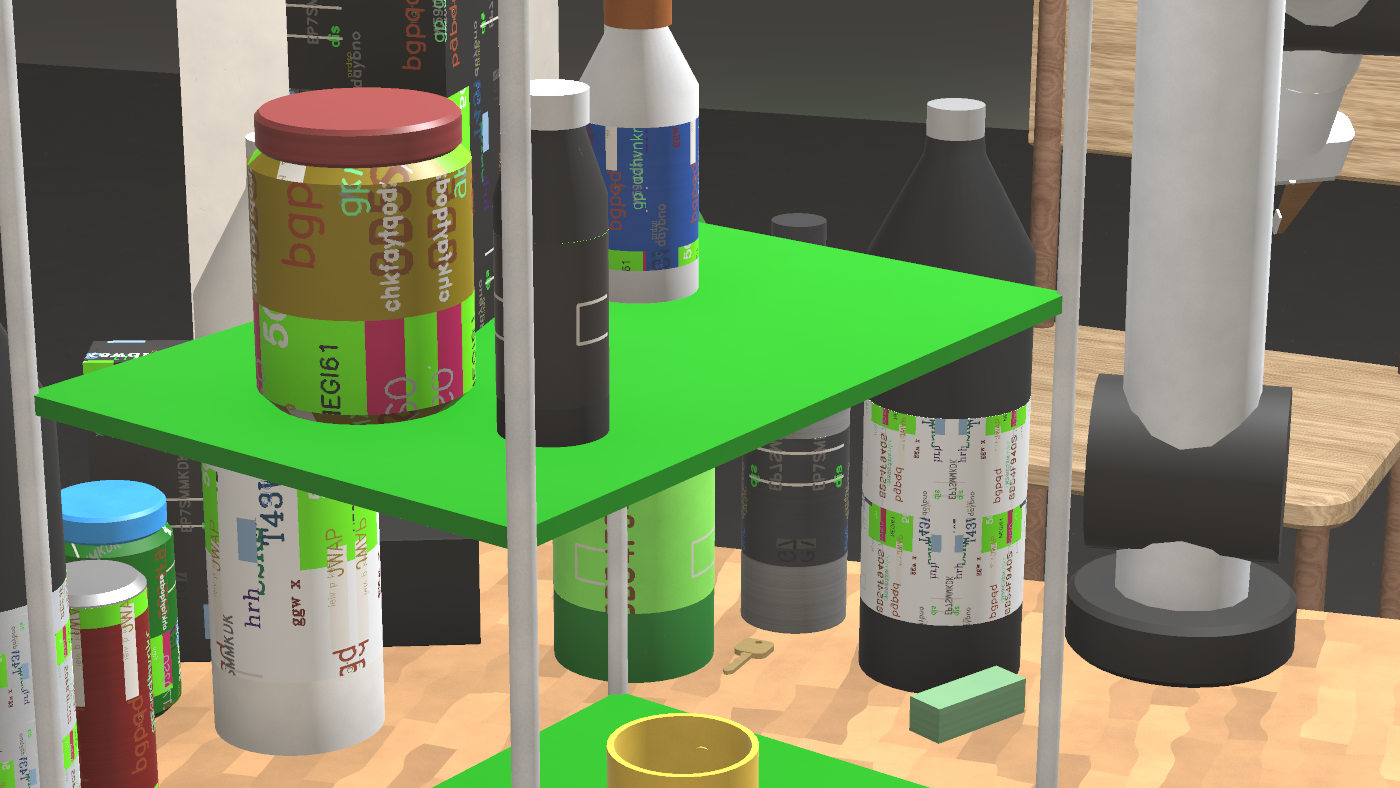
What's the z-distance of the surface at (631,777) from the camera (m)? Tell me briefly. I'd say 1.25 meters.
Who is nearer to the camera, the jar @ (362,255) or the block @ (967,704)? Tell me briefly. The jar is the nearer one.
Give the depth of the bottle @ (646,152) relative to the camera. Use m. Tell me briefly. Close to 1.29 meters.
How far does the surface at (351,631) lie from the point of view of this shot (m)? Tell me briefly. About 1.49 meters.
Depth of the surface at (137,600) from the viewer (m)? Tell me briefly. Around 1.36 meters.
What's the depth of the surface at (490,566) in this frame (m)? Tell me briefly. The depth is 1.75 meters.
